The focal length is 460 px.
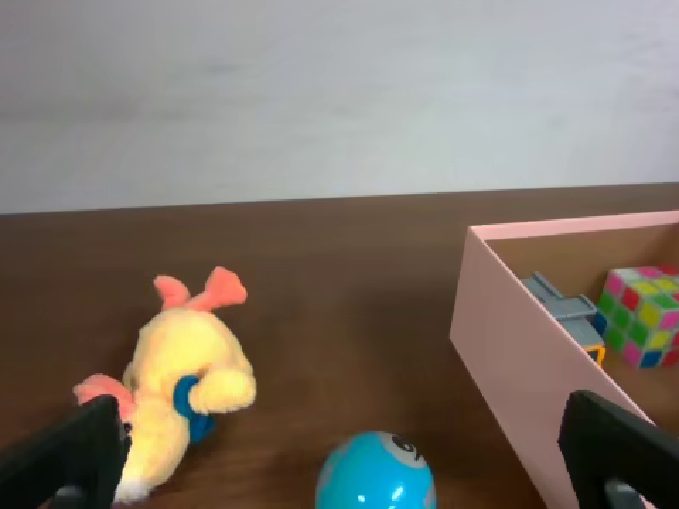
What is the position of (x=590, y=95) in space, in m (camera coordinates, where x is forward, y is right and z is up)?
(0.614, 0.342, 0.217)

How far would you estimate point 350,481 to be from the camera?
0.691 ft

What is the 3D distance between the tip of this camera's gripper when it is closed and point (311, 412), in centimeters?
23.1

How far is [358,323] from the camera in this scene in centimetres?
39.6

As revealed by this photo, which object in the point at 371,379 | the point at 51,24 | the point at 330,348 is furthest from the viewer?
the point at 51,24

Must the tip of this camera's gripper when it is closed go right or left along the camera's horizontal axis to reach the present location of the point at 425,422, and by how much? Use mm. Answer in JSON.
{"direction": "right", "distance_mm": 56}

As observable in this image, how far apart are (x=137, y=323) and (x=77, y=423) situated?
0.34 metres

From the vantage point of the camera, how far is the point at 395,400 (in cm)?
32.2

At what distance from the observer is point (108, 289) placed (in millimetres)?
441

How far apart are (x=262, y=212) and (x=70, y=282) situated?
0.23 metres

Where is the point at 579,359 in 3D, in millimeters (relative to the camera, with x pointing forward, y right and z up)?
(220, 117, -51)

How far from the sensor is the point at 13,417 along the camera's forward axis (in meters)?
0.31

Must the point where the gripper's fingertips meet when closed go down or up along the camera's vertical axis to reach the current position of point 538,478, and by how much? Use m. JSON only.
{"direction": "down", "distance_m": 0.096}

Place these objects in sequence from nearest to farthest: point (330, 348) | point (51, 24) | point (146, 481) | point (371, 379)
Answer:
point (146, 481), point (371, 379), point (330, 348), point (51, 24)

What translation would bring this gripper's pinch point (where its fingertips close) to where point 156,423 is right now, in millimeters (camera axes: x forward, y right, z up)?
(159, -102, -59)

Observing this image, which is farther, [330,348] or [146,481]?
[330,348]

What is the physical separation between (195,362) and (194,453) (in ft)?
0.19

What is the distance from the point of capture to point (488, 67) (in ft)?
1.90

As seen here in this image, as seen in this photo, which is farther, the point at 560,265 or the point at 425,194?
the point at 425,194

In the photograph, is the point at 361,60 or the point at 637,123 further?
the point at 637,123

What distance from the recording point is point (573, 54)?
1.920 ft

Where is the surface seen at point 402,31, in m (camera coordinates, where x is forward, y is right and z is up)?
(0.546, 0.076, 0.267)

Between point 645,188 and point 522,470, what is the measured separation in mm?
572

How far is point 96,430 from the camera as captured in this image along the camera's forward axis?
0.09 m

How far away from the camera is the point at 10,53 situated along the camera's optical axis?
19.87 inches

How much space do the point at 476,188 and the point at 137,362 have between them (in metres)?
0.52

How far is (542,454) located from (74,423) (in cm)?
25.3
